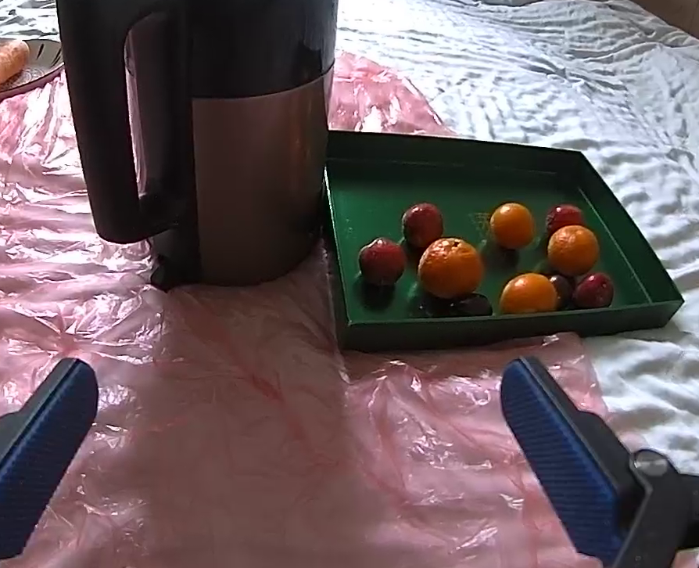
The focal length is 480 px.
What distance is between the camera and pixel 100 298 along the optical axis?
0.283 meters

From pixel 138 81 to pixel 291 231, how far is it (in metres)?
0.151

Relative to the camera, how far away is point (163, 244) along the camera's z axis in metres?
0.319

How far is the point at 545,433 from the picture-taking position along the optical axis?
94mm

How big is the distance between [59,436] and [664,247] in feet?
1.726

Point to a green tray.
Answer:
[469, 174]

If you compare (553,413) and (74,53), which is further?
(74,53)

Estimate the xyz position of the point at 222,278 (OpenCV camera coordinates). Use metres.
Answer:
(-0.090, -0.003, 0.333)

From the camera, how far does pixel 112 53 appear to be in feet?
0.538

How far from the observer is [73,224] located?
0.327m

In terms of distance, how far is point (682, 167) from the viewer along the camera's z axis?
1.808 feet

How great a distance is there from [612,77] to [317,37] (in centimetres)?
83.6

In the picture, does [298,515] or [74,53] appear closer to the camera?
[74,53]

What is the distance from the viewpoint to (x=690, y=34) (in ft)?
3.232

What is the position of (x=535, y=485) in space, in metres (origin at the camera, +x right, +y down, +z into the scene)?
(0.101, 0.110, 0.230)

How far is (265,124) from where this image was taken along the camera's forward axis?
257 millimetres

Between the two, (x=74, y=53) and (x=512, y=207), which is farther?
(x=512, y=207)

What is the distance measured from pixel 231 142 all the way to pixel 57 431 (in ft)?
0.669
